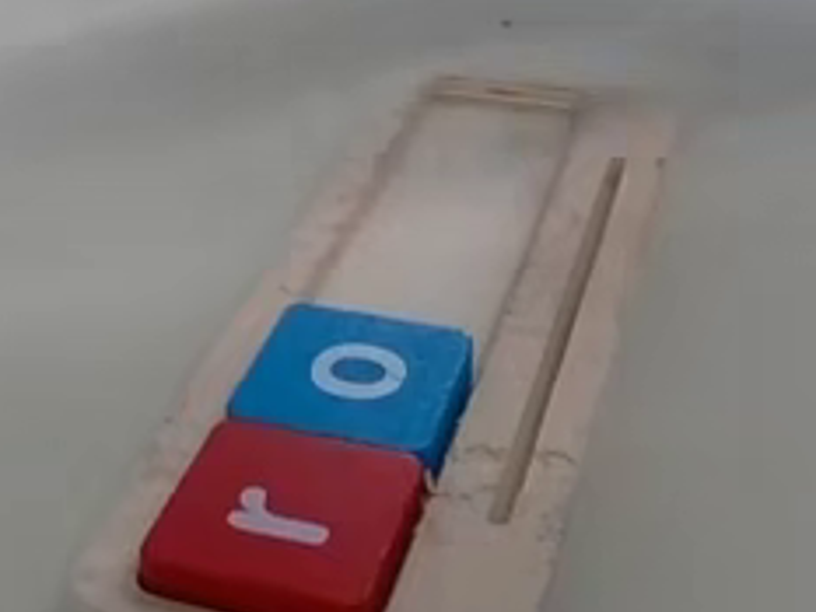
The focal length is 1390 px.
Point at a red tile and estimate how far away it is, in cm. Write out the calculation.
Position in the image: (285, 526)
Edges: (172, 498), (403, 554)
Size in pixels = sqrt((403 - 172)^2 + (554 - 498)^2) = 238 px
True size ≈ 3.0 cm
Distance from the camera = focal length * true size / size in pixels = 1390 * 3.0 / 238 = 17.5 cm
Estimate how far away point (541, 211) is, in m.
0.24
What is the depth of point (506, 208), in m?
0.25
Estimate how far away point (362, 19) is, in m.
0.33
